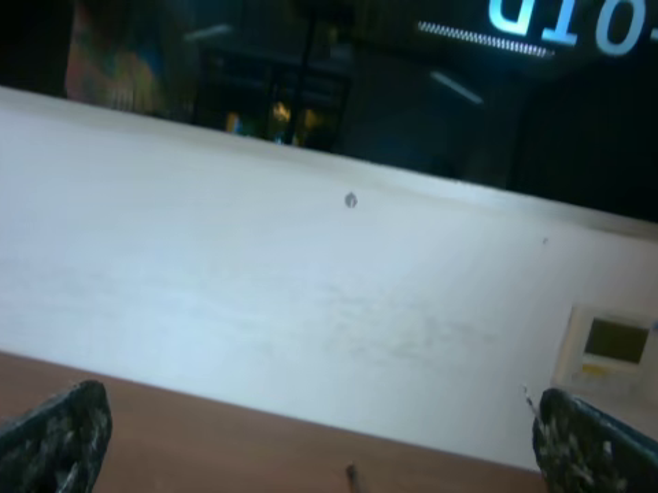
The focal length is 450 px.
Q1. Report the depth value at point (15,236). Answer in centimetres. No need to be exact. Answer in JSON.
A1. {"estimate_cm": 65}

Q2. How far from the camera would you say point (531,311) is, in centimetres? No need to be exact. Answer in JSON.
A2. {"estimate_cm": 63}

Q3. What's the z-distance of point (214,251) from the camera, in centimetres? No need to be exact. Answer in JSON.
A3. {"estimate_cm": 64}

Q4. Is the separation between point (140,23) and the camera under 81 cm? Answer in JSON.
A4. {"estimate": true}

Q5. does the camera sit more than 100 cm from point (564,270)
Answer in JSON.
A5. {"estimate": false}

